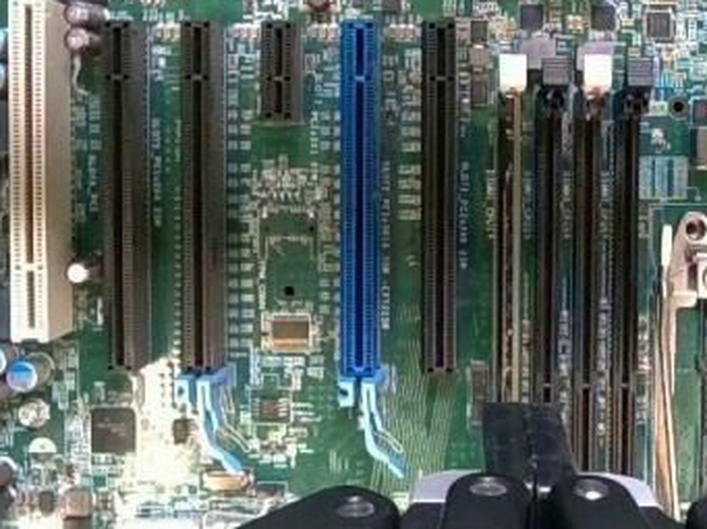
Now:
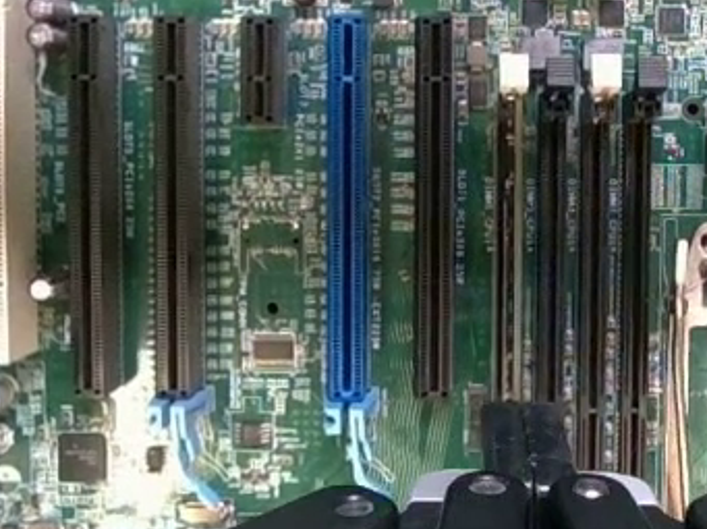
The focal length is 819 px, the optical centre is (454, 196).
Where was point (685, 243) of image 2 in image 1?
[670, 230]
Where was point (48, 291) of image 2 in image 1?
[83, 275]
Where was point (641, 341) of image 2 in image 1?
[631, 321]
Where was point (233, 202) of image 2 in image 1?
[253, 193]
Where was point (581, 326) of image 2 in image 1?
[575, 308]
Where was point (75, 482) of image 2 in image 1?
[106, 453]
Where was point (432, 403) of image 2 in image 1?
[437, 379]
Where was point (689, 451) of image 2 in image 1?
[675, 424]
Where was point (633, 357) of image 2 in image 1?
[623, 336]
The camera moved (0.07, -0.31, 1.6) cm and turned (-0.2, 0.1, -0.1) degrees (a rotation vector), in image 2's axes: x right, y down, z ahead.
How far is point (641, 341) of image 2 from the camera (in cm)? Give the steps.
In image 1: (631, 321)
Lens distortion: small
Corrected for the turn = (631, 321) rotated by (0.2, -0.1, 0.1) degrees = (629, 318)
Parallax in y = 318 - 341 = -23 px
Pixels from centre = 318 - 196 = 122 px
Depth = (focal length × move down - pixels from centre × move ahead) / parallax = (819 × (-0.31) - 122 × 1.6) / (-23) = (-253.89 - 195.2) / (-23) = -449.09 / (-23) = 19.5 cm
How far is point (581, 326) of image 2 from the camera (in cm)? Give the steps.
In image 1: (575, 308)
Lens distortion: small
Corrected for the turn = (575, 308) rotated by (0.2, -0.1, 0.1) degrees = (573, 305)
Parallax in y = 305 - 326 = -21 px
Pixels from centre = 305 - 196 = 109 px
Depth = (focal length × move down - pixels from centre × move ahead) / parallax = (819 × (-0.31) - 109 × 1.6) / (-21) = (-253.89 - 174.4) / (-21) = -428.29 / (-21) = 20.4 cm
